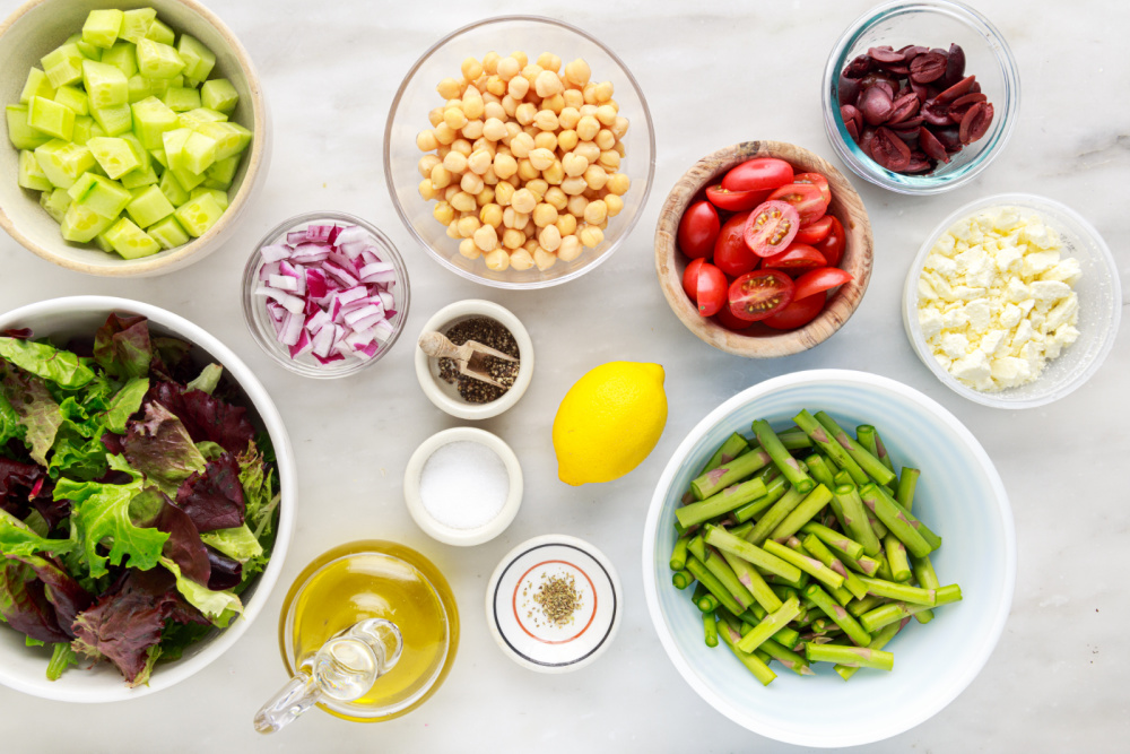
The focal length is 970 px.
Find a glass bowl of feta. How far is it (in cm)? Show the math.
Location: (1014, 302)
Edge pixels: (907, 334), (1115, 268)
Size in the image = sqrt((1115 - 907)**2 + (334 - 268)**2) = 218 px
Physical size ~ 12.0 cm
Depth = focal length * physical size / size in the image = 970 * 12.0 / 218 = 53.4 cm
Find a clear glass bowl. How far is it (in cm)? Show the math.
Location: (427, 100)
Edge pixels: (384, 158), (649, 118)
Size in the image = sqrt((649 - 384)**2 + (158 - 118)**2) = 268 px
Physical size ~ 14.7 cm
Depth = focal length * physical size / size in the image = 970 * 14.7 / 268 = 53.2 cm
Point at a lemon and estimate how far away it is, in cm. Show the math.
Location: (609, 422)
Edge pixels: (562, 481), (655, 364)
Size in the image = sqrt((655 - 562)**2 + (481 - 364)**2) = 149 px
Physical size ~ 7.7 cm
Depth = focal length * physical size / size in the image = 970 * 7.7 / 149 = 50.1 cm
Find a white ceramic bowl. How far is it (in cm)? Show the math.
Location: (914, 648)
Edge pixels: (772, 736), (931, 400)
Size in the image = sqrt((931 - 772)**2 + (736 - 400)**2) = 372 px
Physical size ~ 18.8 cm
Depth = focal length * physical size / size in the image = 970 * 18.8 / 372 = 49.0 cm
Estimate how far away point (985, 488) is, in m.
0.480
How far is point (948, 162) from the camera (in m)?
0.546
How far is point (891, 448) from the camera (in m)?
0.520
